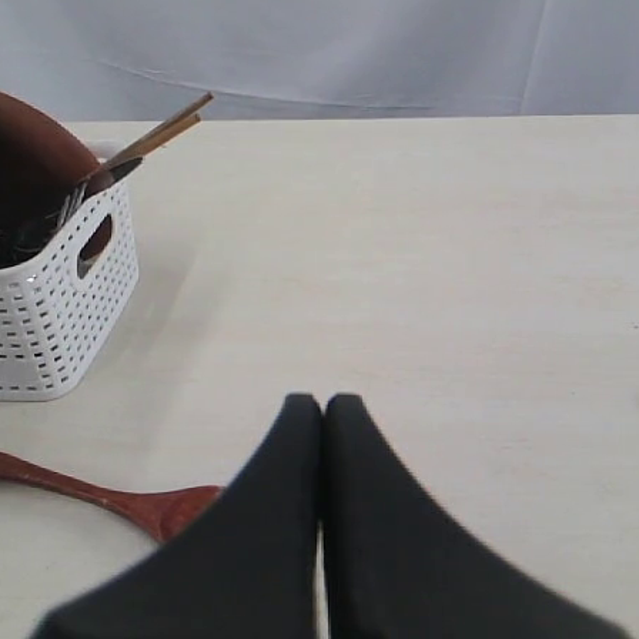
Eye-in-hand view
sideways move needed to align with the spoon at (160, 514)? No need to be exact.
left: 6 centimetres
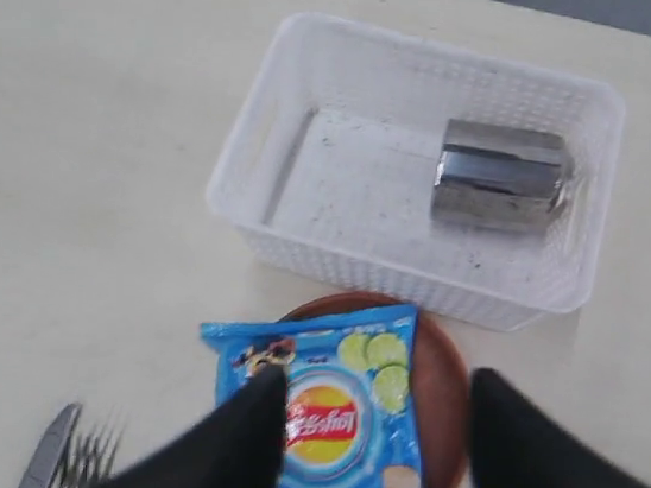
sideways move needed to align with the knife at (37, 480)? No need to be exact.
left: 19 centimetres
